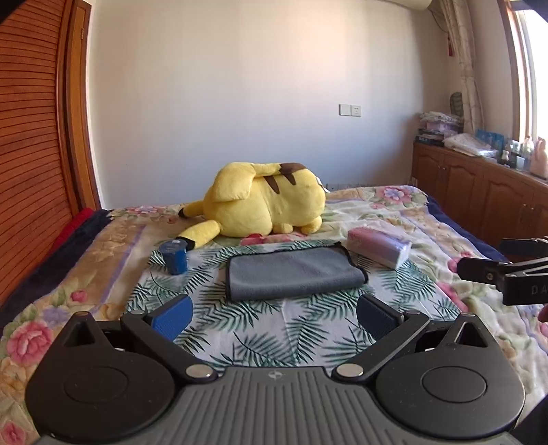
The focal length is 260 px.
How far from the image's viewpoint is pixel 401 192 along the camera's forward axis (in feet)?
3.468

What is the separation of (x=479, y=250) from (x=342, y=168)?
1258mm

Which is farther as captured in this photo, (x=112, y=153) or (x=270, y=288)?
(x=112, y=153)

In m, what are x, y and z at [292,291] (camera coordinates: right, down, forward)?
(0.029, 0.104, 0.480)

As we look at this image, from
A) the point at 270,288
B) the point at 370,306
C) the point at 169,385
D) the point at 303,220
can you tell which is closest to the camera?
the point at 169,385

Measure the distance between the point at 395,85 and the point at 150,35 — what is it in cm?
179.1

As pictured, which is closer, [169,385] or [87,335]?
[169,385]

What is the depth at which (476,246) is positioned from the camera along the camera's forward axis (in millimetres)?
670

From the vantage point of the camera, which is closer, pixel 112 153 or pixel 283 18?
pixel 283 18

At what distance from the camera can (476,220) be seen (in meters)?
1.172

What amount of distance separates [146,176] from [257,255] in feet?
4.599

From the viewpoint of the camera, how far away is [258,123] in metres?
1.559

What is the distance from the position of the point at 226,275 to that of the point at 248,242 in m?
0.204

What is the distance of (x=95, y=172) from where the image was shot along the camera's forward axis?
1.467 m

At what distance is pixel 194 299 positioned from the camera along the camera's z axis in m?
0.475

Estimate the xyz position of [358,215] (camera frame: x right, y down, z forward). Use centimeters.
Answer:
(30.0, -8.0, 90.2)

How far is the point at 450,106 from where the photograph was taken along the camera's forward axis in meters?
1.561

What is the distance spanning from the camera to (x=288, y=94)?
58.95 inches

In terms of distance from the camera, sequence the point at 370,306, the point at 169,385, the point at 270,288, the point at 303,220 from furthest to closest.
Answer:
1. the point at 303,220
2. the point at 270,288
3. the point at 370,306
4. the point at 169,385

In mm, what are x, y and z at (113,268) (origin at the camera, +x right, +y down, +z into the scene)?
(-419, 81, 556)

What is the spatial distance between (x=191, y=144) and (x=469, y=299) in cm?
168.2

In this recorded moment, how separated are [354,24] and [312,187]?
5.031 ft

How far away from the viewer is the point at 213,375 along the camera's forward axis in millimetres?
58
